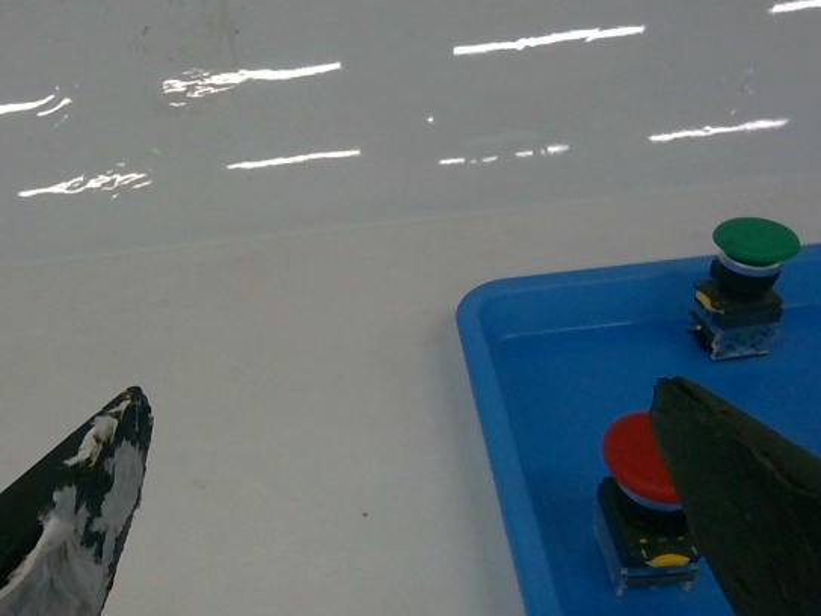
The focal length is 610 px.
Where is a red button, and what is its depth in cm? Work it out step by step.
Position in the image: (642, 459)
Edge pixels: (620, 417), (650, 505)
Apparent span = √((650 - 620)² + (505 - 417)²) = 93 px
Actual span ≈ 3.3 cm
Depth = focal length × actual span / apparent span = 610 × 3.3 / 93 = 21.6 cm
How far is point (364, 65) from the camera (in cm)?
50.6
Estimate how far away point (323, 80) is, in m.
0.511
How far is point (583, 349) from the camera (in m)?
0.365
